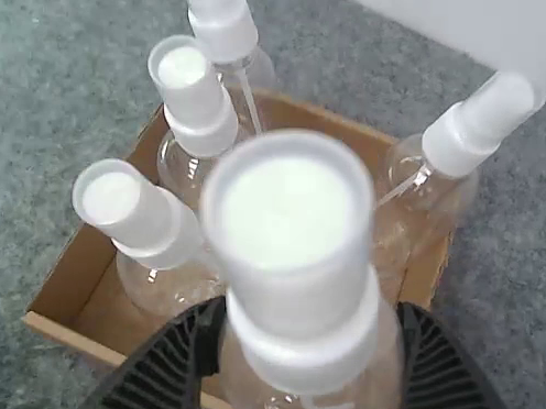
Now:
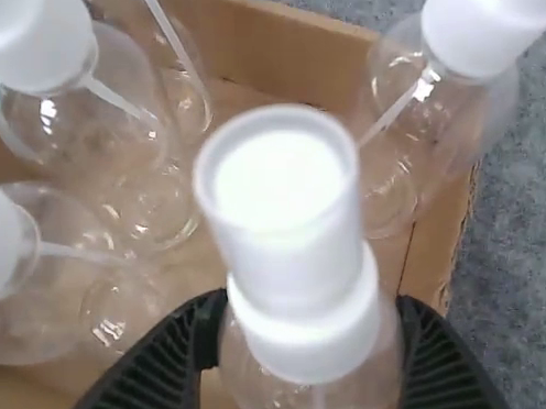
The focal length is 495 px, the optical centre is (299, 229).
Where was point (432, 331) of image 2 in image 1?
on the gripper
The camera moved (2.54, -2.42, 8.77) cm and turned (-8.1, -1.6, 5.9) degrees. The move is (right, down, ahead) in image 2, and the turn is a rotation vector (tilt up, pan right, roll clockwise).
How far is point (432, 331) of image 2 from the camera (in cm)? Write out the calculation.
Match in image 1: it moves with the camera, so can't triangulate
Depth by eye ~ 11.7 cm
